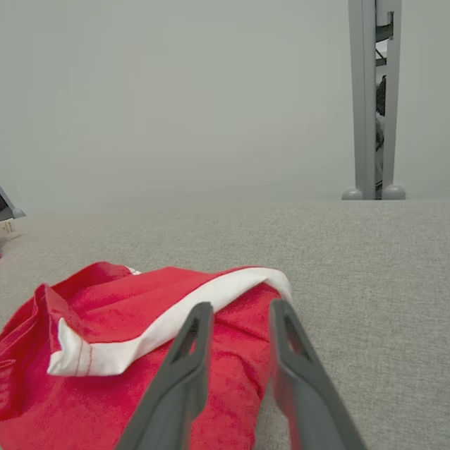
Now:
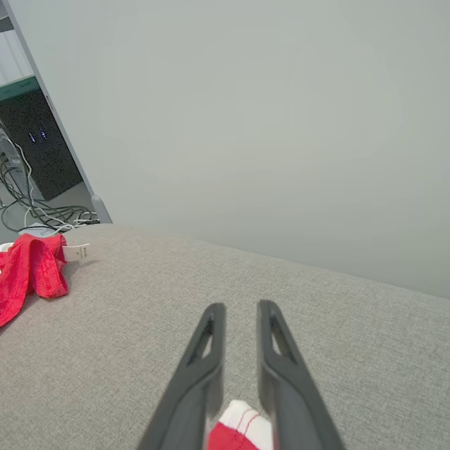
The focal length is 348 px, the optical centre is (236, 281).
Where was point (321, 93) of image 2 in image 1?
[190, 75]
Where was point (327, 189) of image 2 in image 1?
[216, 155]
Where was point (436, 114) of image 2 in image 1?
[277, 76]
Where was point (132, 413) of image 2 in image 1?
hidden
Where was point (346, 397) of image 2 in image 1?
[213, 251]
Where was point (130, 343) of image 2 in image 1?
[57, 267]
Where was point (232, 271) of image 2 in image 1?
[136, 213]
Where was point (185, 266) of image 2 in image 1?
[98, 219]
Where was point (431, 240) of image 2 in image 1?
[303, 180]
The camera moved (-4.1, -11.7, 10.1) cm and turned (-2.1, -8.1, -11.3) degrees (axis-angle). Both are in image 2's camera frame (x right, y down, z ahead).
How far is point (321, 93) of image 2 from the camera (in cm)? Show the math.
Match in image 1: (190, 75)
Lens distortion: small
With the camera's turn undone = (190, 75) rotated by (2.1, 8.1, 11.3) degrees = (282, 57)
Disparity in x = 282 - 321 = -39 px
Pixels from centre = 282 - 236 = 46 px
Depth = (focal length · move right - pixels from centre · move ahead) / disparity = (348 · (-4.1) - 46 · 10.1) / (-39) = (-1426.8 - 464.6) / (-39) = -1891.4 / (-39) = 48.5 cm
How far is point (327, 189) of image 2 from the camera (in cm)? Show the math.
Match in image 1: (216, 155)
Lens distortion: small
With the camera's turn undone = (216, 155) rotated by (2.1, 8.1, 11.3) degrees = (292, 143)
Disparity in y = 143 - 189 = -46 px
Pixels from centre = 143 - 281 = -138 px
Depth = (focal length · move down - pixels from centre · move ahead) / disparity = (348 · (-11.7) - (-138) · 10.1) / (-46) = (-4071.6 - (-1393.8)) / (-46) = -2677.8 / (-46) = 58.2 cm
